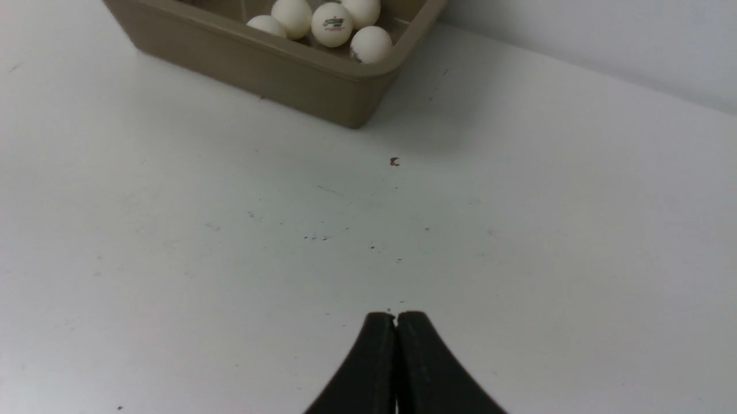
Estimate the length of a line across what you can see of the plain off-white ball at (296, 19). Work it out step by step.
Physical size ~ 3.2 cm
Endpoints: (276, 19), (311, 19)
Apparent size = 311 - 276 = 35 px
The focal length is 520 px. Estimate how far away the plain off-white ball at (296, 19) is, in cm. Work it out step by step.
Depth = focal length * physical size / apparent size = 520 * 3.2 / 35 = 47.5 cm
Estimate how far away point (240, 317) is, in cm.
35.5
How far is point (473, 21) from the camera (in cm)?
55.3
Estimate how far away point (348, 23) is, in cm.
49.7
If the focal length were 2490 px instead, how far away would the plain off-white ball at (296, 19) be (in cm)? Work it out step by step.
Depth = focal length * physical size / apparent size = 2490 * 3.2 / 35 = 227.7 cm
